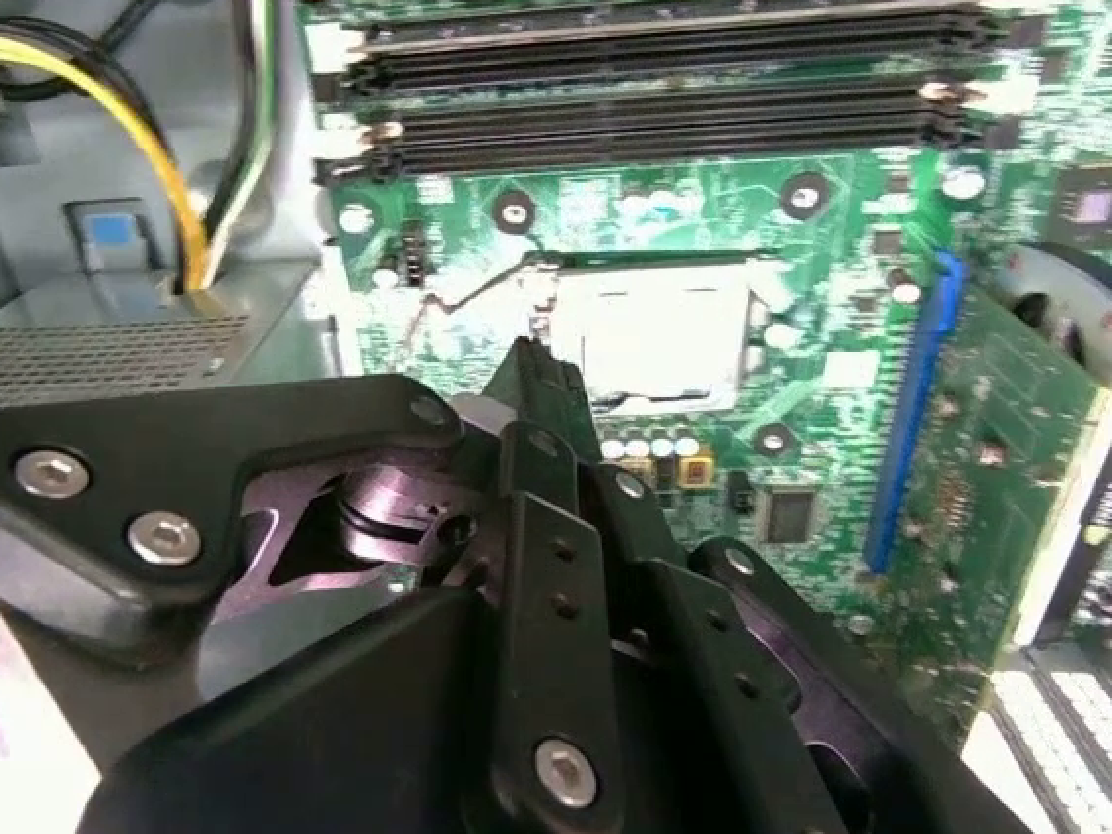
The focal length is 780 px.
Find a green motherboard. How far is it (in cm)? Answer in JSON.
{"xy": [715, 201], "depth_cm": 20.4}
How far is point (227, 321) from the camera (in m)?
0.196
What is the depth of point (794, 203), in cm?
20.2
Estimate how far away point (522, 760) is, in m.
0.062
